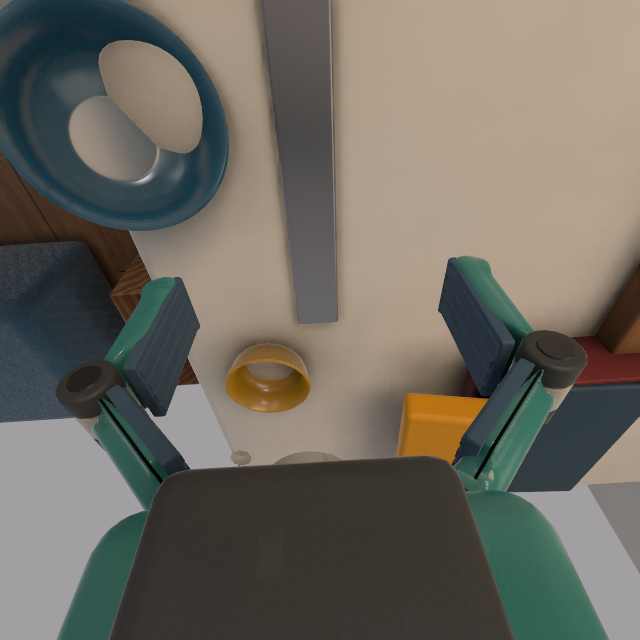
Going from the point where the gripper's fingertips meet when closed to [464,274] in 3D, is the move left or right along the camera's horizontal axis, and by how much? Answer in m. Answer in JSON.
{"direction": "right", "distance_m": 0.050}

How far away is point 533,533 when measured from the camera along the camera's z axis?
1.91 inches

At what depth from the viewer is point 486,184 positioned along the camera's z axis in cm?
20.2

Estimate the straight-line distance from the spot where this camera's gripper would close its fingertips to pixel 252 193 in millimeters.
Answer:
97

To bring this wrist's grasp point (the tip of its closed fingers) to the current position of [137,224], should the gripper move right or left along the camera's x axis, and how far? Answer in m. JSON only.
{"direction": "left", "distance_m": 0.079}

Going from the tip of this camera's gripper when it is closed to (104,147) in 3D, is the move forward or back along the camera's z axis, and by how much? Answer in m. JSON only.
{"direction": "forward", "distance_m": 0.035}

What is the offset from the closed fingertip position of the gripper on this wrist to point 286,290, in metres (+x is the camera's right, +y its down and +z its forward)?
(-0.022, -0.010, 0.111)

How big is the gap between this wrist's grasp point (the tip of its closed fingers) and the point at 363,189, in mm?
96

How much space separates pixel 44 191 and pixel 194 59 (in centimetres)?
8.7

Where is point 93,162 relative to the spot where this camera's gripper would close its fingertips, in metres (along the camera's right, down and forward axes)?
(-0.107, -0.065, 0.033)

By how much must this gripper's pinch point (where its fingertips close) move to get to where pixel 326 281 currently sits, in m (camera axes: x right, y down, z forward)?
(0.006, -0.015, 0.101)

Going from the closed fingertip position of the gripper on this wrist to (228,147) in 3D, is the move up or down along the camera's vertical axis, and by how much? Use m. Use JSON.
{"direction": "up", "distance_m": 0.074}

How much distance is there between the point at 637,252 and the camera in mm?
235

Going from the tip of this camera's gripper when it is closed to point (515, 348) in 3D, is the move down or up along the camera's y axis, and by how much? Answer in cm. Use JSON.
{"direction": "down", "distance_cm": 1.9}

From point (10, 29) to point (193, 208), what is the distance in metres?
0.08

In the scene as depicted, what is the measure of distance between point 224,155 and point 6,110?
8.2 centimetres

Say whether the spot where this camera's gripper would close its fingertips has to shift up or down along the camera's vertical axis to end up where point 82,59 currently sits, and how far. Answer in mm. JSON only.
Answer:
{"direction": "up", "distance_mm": 105}

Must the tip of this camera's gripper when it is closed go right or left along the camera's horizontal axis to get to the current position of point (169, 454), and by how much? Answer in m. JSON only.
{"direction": "left", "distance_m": 0.031}

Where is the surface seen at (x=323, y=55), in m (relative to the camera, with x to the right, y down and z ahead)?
(0.002, -0.118, 0.157)

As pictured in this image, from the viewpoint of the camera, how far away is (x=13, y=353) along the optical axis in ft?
3.35
